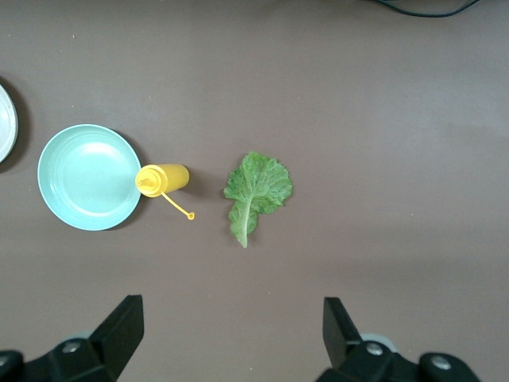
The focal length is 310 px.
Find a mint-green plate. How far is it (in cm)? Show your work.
Position in the image: (89, 167)
Edge pixels: (89, 124), (89, 230)
Size in pixels = 230 - 124 = 106 px
Physical size: about 19.9 cm
Depth = focal length * physical size / size in pixels = 310 * 19.9 / 106 = 58.2 cm
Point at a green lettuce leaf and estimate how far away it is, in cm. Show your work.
Position in the image: (258, 186)
Edge pixels: (230, 219), (278, 163)
Size in pixels = sqrt((278 - 230)^2 + (219 - 163)^2) = 74 px
Physical size: about 13.8 cm
Depth = focal length * physical size / size in pixels = 310 * 13.8 / 74 = 57.8 cm
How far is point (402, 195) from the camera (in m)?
0.58
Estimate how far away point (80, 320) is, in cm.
62.9
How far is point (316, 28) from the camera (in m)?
0.55
